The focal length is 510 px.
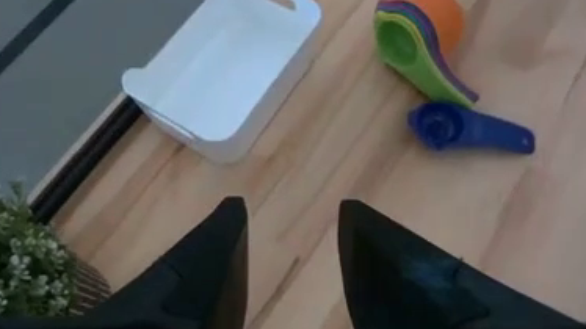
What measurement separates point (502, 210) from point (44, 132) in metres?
1.430

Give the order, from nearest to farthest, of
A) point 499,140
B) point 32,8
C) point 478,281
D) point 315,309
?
1. point 478,281
2. point 315,309
3. point 499,140
4. point 32,8

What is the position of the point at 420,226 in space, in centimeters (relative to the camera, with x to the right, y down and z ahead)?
(12.6, 6.1, 52.1)

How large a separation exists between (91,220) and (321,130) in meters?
0.267

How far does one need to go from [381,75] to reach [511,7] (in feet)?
0.618

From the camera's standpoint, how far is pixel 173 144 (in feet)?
1.846

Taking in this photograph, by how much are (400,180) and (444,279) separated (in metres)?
0.476

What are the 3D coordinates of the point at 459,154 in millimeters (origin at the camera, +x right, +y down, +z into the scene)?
(175, -11, 550)

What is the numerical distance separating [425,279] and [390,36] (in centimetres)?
51.8

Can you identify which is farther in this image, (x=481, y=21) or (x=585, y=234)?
(x=481, y=21)

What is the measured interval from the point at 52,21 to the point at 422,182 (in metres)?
1.629

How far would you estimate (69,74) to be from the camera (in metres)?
1.627

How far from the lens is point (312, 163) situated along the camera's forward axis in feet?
1.804

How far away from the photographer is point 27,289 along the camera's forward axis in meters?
0.324

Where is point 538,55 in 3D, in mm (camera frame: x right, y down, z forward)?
(280, -126, 595)

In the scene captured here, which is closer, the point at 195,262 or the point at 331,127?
the point at 195,262

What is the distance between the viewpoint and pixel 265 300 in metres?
0.495

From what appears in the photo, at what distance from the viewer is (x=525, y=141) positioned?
21.40 inches

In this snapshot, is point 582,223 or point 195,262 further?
point 582,223

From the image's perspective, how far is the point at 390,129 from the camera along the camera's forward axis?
22.18 inches

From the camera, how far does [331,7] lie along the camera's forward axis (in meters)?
0.632

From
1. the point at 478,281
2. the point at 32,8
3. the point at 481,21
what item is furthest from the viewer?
the point at 32,8

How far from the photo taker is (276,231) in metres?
0.522
